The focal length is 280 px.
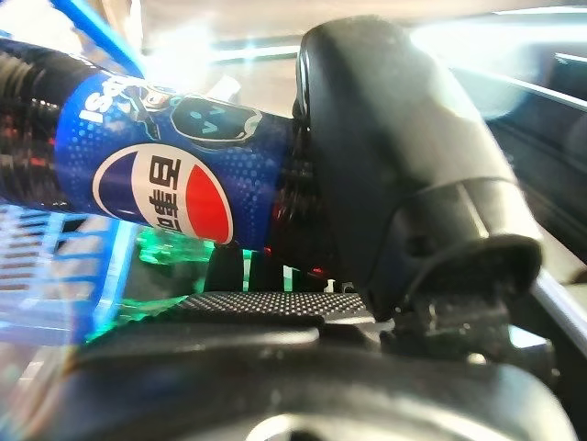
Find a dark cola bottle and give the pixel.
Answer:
(165, 194)

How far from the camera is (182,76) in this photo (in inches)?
45.86

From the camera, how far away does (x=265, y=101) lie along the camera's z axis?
127.9 cm
